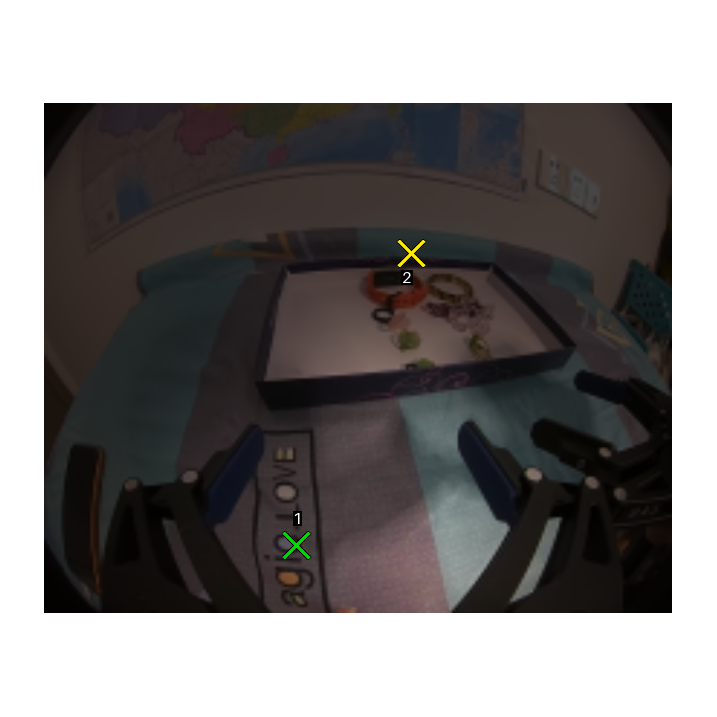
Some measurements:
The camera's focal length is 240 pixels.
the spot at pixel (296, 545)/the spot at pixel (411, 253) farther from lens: The spot at pixel (411, 253).
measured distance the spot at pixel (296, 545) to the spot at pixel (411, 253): 39.3 centimeters.
